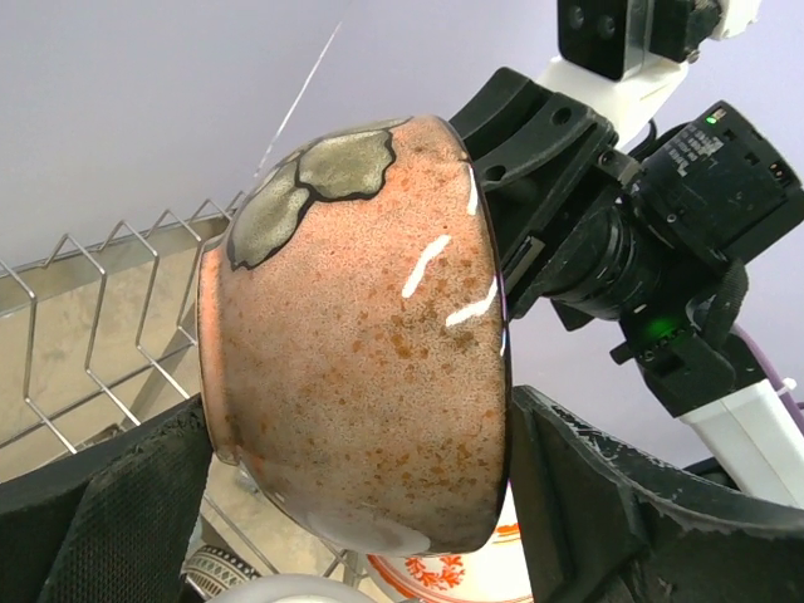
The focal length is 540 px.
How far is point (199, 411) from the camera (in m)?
0.133
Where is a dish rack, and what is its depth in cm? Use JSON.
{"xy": [20, 363], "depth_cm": 57.7}
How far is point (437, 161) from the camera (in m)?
0.120
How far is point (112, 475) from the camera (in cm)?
9.3
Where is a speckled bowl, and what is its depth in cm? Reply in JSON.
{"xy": [353, 313], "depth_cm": 10.8}
